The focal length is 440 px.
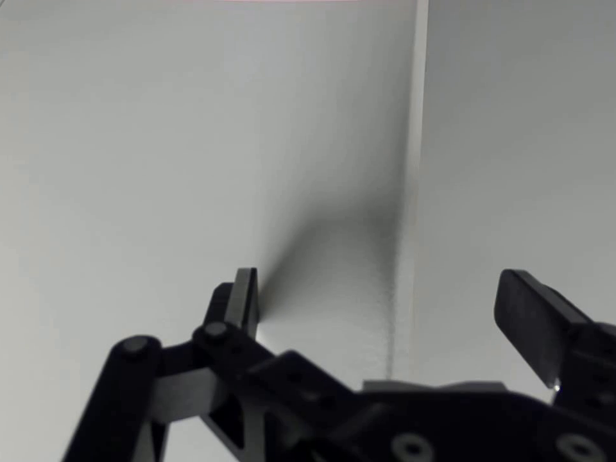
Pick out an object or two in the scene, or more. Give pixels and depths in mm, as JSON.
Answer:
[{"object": "grey door", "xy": [129, 166], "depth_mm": 531}]

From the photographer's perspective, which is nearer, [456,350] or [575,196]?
[456,350]

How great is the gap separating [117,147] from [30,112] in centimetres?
13.0

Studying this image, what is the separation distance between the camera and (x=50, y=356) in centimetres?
43.1

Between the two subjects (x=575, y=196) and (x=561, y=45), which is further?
(x=561, y=45)

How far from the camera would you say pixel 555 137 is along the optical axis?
2.022 feet

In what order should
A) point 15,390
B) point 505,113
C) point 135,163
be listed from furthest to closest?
1. point 505,113
2. point 135,163
3. point 15,390

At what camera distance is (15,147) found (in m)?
0.529

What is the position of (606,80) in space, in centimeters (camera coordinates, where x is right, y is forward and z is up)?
(43.0, 65.3, 21.7)

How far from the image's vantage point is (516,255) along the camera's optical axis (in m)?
0.534

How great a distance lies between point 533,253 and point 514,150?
151 millimetres

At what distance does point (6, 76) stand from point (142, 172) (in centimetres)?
25.1

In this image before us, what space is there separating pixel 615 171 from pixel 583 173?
0.142 ft

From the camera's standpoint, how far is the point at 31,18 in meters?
0.624

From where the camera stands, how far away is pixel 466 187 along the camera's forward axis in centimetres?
57.4

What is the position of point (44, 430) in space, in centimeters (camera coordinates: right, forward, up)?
(-24.9, 40.6, -18.9)

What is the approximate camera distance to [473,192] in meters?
0.570

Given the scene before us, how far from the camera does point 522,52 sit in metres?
0.667
